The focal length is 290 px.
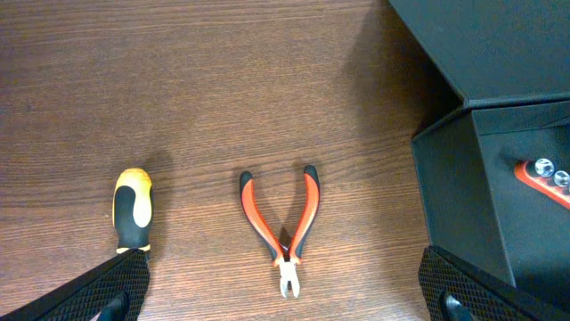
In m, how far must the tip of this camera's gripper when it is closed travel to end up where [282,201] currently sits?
0.161

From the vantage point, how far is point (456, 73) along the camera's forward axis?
8.22 inches

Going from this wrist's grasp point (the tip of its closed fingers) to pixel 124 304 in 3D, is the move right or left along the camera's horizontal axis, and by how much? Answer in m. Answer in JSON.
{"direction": "left", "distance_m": 0.046}

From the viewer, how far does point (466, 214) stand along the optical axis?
207 mm

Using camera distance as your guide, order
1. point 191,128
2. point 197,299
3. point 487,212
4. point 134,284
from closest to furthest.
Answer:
1. point 134,284
2. point 487,212
3. point 197,299
4. point 191,128

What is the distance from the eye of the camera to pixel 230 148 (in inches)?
10.40

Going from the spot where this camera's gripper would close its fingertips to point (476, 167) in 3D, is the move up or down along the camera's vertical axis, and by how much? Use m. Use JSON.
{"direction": "up", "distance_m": 0.030}

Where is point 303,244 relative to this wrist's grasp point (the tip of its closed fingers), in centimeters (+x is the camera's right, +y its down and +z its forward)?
(1.5, 3.6, 14.5)

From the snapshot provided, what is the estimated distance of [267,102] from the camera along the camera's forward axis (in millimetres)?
274

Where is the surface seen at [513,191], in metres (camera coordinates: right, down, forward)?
(0.209, 0.028, 0.263)

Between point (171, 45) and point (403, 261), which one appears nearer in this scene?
point (403, 261)

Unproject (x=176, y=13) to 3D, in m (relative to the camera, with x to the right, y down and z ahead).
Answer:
(-0.110, -0.149, 0.290)

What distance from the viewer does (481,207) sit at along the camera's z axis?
0.192m

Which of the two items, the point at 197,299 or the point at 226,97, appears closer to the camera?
the point at 197,299

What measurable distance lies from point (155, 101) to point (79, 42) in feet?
0.330

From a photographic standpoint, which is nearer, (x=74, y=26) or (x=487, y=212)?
(x=487, y=212)

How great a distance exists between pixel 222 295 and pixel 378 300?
13.2 cm

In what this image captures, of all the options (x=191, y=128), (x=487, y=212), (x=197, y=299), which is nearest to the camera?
(x=487, y=212)

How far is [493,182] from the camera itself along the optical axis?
264 millimetres

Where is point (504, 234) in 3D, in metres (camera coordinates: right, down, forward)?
(0.195, 0.066, 0.255)

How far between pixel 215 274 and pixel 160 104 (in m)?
0.161

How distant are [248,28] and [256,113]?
91 millimetres

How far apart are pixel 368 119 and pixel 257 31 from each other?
14.0cm

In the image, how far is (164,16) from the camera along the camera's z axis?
0.949 ft

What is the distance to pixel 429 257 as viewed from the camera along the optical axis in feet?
0.296

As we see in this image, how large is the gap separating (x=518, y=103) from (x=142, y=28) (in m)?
0.329

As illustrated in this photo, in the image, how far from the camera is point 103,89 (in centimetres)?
27.2
